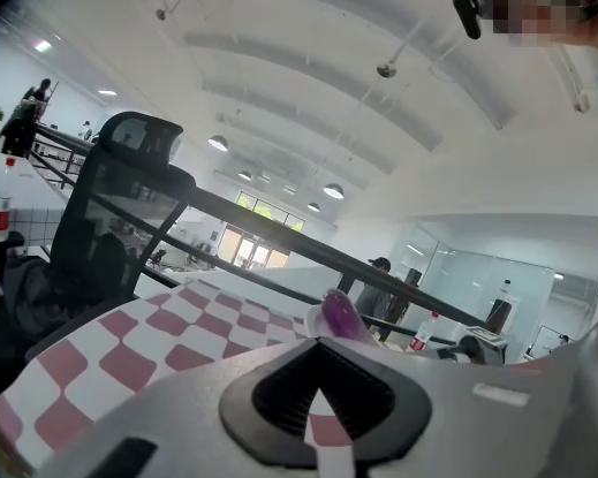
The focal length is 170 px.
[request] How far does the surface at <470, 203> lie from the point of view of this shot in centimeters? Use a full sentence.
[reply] The range from the camera to the surface at <470, 203> is 172cm.
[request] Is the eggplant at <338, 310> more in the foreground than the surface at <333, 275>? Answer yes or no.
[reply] Yes.
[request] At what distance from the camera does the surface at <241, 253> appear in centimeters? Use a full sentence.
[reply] The estimated depth of the surface at <241, 253> from the camera is 592cm.
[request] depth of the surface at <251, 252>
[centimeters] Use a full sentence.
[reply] As far as I can tell, the surface at <251, 252> is 592cm from the camera.
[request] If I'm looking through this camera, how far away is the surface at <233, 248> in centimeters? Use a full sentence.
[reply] From where the picture was taken, the surface at <233, 248> is about 618cm away.
